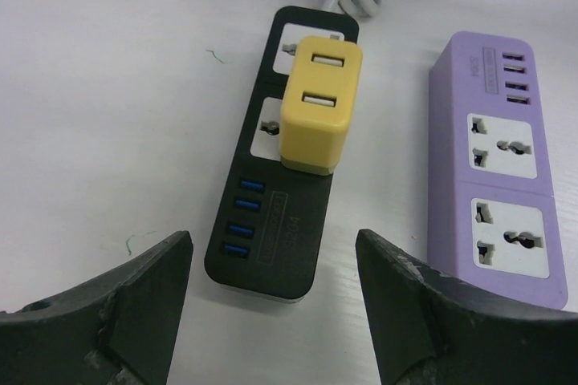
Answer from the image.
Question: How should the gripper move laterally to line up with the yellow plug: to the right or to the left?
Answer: right

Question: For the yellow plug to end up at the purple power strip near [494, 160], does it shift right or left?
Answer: right

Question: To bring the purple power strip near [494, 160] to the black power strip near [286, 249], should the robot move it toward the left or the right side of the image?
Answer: left

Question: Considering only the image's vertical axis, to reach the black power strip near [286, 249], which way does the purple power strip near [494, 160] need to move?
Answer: down

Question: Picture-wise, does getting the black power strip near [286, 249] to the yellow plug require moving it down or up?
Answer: up

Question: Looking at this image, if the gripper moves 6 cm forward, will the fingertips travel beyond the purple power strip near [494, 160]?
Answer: yes

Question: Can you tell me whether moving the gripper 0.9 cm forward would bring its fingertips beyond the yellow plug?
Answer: no

